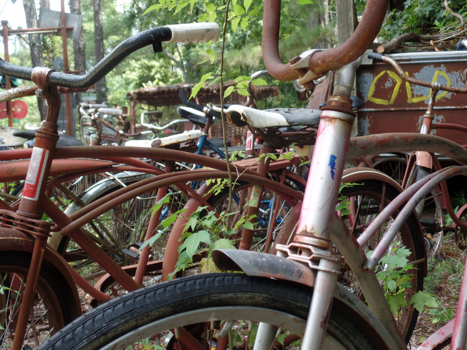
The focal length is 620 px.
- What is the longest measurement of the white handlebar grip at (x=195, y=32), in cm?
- 10.7 cm
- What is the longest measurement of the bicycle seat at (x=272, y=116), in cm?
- 25.4 cm
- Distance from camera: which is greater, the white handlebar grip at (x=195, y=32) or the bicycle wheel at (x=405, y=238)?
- The bicycle wheel
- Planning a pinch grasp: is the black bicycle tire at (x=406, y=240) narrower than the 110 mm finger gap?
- Yes
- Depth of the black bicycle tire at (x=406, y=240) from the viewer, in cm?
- 182.3 cm
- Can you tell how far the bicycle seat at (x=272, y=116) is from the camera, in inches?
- 66.4 in
